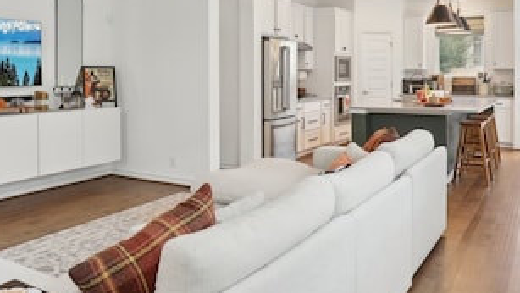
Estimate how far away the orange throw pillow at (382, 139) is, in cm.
374.9
